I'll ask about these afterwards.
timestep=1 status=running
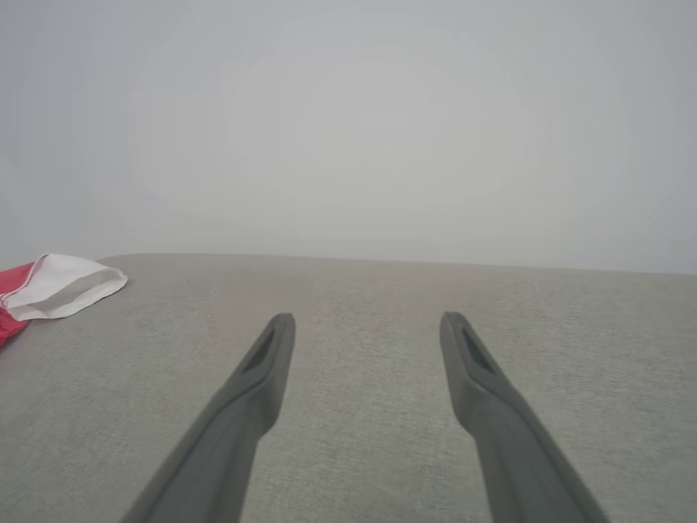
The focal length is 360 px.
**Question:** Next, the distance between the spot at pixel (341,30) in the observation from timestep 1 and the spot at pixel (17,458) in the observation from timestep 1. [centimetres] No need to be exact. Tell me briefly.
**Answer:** Roughly 54 centimeters in a straight line.

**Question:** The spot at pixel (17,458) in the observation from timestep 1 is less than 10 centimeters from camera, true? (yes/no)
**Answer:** No.

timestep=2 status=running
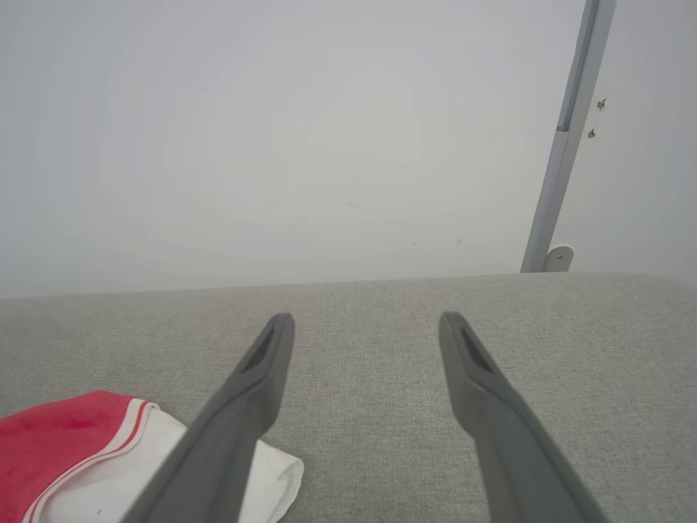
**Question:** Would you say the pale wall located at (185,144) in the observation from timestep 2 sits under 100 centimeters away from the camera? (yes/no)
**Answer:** Yes.

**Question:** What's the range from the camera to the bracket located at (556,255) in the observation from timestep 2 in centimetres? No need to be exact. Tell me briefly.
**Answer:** Roughly 59 centimeters from the viewpoint.

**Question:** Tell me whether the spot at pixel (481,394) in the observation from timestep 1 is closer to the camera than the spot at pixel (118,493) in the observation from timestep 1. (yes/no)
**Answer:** Yes.

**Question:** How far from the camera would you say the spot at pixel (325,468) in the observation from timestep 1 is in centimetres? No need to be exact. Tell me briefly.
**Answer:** 23 centimeters or so.

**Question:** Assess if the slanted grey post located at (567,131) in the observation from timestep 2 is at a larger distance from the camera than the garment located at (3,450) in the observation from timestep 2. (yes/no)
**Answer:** Yes.

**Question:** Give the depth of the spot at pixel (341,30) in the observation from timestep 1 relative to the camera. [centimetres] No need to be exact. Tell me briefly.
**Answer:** Depth: 44 centimeters.

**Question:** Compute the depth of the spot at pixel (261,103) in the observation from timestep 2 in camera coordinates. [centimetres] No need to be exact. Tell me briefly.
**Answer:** Somewhere near 41 centimeters.

